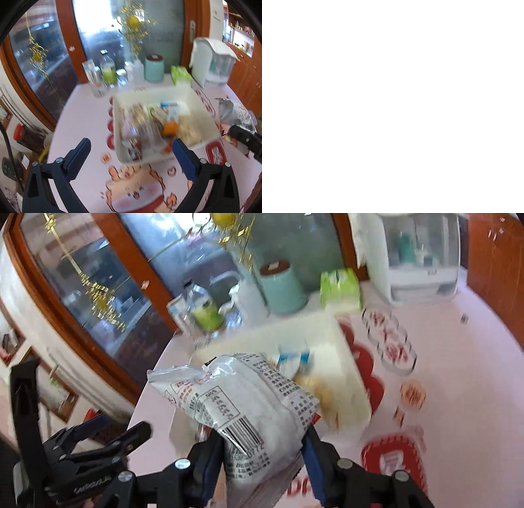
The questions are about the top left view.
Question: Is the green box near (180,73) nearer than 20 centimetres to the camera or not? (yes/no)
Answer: no

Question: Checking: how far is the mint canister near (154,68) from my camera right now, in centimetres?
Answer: about 47.2 centimetres

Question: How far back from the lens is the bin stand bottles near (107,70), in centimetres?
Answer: about 46.3 centimetres

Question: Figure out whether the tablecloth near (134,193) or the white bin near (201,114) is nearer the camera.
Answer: the tablecloth

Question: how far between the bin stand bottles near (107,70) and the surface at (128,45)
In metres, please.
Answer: about 0.193 metres

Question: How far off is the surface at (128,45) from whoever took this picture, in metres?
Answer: about 0.474 metres

